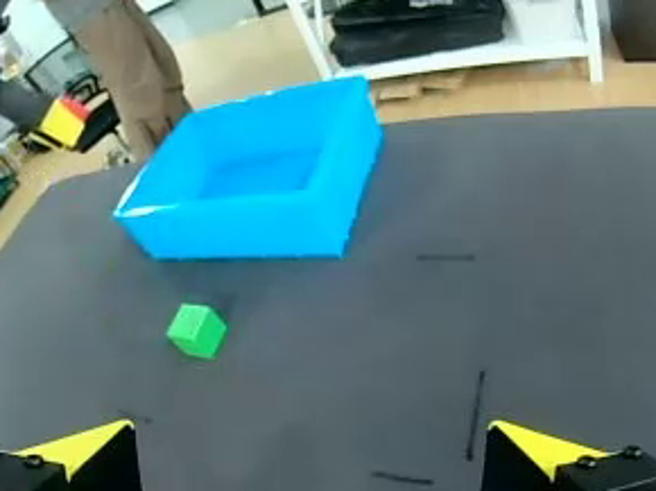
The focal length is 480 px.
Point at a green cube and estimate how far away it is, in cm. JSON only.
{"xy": [197, 331], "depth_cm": 35.3}
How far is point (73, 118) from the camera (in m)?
0.314
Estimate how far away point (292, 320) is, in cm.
36.3
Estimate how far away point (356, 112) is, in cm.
39.9
